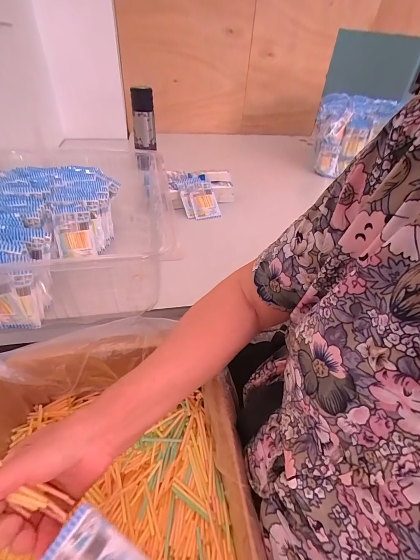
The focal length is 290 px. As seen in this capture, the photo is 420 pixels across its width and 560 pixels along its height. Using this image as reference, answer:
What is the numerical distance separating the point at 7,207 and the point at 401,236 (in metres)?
0.544

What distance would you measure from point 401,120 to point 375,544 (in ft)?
0.919

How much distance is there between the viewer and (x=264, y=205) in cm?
167.5

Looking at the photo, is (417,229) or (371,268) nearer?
(417,229)

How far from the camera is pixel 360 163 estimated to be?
22.1 cm

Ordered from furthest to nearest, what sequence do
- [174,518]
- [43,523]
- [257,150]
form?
[257,150], [174,518], [43,523]

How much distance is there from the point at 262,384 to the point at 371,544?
218 millimetres

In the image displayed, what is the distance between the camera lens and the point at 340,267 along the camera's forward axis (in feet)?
0.788

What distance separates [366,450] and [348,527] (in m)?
0.056

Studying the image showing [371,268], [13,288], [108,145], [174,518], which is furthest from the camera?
[108,145]

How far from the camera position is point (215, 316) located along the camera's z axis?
0.324 meters

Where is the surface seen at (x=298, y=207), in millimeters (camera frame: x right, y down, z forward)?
(555, -453, 1804)

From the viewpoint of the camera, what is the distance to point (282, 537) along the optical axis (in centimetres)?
24.6

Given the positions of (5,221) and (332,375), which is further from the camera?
(5,221)

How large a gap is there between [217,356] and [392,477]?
18.7 centimetres

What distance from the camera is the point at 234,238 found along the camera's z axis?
5.655 ft

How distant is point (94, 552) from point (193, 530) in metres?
0.139

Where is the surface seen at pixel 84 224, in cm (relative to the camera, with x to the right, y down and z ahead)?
(-23.4, -10.2, 53.6)

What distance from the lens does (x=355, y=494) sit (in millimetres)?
197

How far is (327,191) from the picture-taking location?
0.268 meters

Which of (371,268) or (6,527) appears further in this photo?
(6,527)

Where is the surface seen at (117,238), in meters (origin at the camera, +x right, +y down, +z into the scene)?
(-0.195, -0.088, 0.612)

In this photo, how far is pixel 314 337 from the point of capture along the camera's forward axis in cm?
23.6
